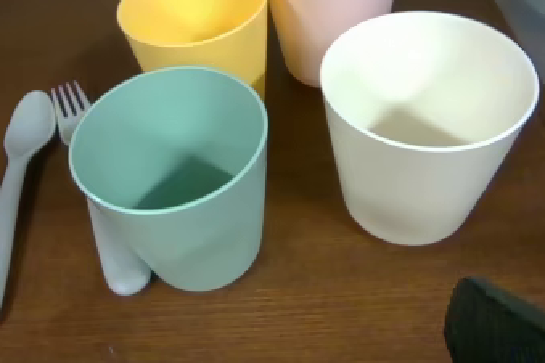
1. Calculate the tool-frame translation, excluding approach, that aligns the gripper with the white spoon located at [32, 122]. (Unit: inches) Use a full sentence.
To center the white spoon located at [32, 122] on the tool axis, the gripper moves 4 in left and 3 in down.
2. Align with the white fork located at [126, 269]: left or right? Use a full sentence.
Relative to the end effector, the white fork located at [126, 269] falls on the left.
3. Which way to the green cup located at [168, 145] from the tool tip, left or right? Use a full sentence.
The green cup located at [168, 145] lies to the gripper's left.
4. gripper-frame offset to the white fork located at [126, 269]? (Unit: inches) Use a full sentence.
In the end effector's own frame, reaching the white fork located at [126, 269] takes a move of 1 in left, 4 in down and 5 in forward.
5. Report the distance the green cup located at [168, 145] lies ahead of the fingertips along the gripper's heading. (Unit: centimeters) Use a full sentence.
The gripper's remaining advance to be level with the green cup located at [168, 145] is 15 cm.
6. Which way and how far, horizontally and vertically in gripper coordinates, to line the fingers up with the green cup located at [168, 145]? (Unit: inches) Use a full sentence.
To center the green cup located at [168, 145] on the tool axis, the gripper moves 1 in left and 2 in down.
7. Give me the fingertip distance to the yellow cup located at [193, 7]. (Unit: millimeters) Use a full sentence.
The straight-line distance between the gripper tips and the yellow cup located at [193, 7] is 227 mm.
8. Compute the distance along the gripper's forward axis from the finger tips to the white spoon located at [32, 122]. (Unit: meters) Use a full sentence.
Only counting the approach direction, the white spoon located at [32, 122] is forward of the fingertip plane by 0.23 m.
